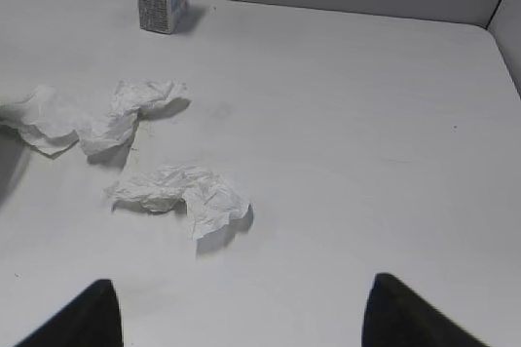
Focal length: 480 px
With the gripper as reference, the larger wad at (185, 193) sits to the left.
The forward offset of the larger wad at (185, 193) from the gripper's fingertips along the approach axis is 26.9 cm.
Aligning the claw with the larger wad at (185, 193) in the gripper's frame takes 4.5 cm left and 7.3 cm down.
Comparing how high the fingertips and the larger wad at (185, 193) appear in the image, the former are lower.
